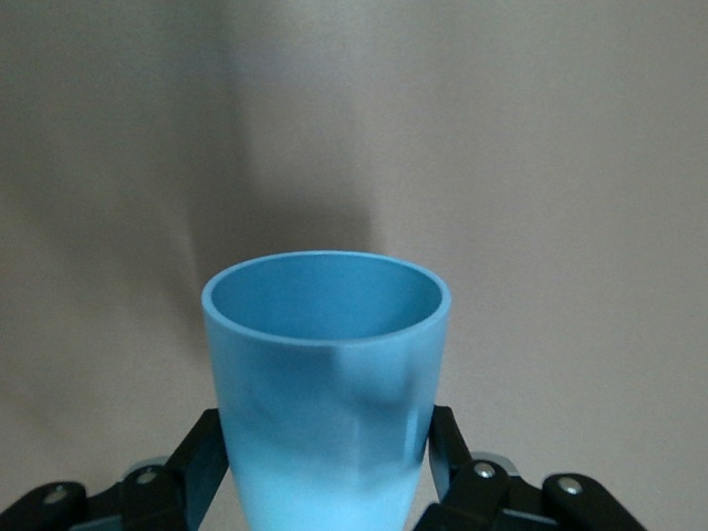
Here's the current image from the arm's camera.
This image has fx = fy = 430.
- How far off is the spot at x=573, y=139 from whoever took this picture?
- 8.1 in
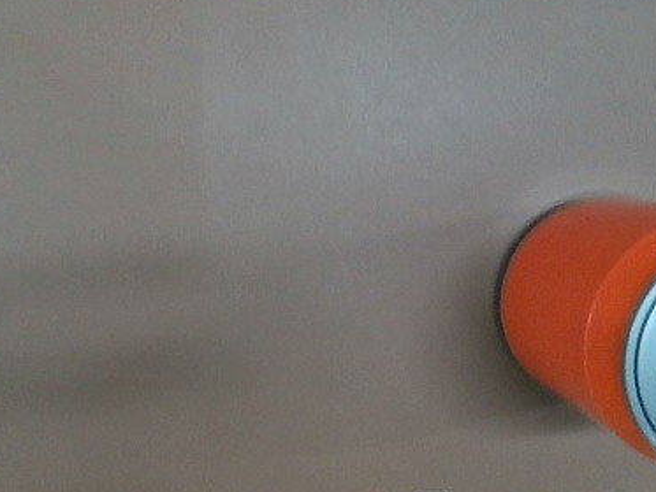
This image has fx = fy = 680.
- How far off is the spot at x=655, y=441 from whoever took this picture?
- 17.5 in
